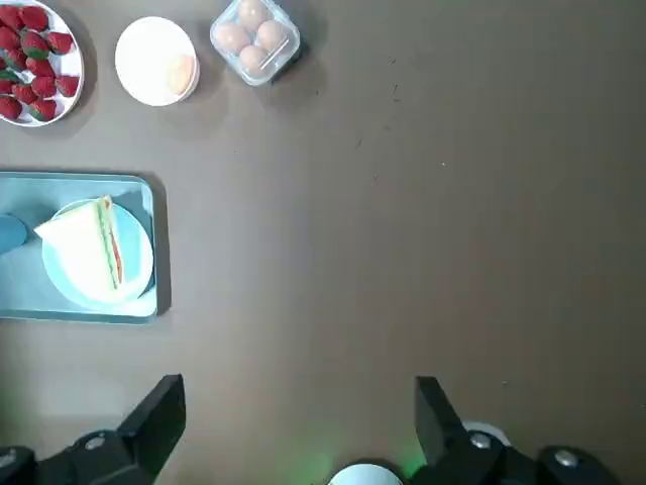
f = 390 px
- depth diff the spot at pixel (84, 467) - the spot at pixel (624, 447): -574 mm
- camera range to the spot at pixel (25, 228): 643 mm
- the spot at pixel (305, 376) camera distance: 673 mm
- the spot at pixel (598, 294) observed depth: 616 mm
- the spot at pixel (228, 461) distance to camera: 714 mm
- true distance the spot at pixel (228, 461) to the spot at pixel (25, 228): 536 mm
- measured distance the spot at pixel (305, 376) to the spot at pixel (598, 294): 494 mm
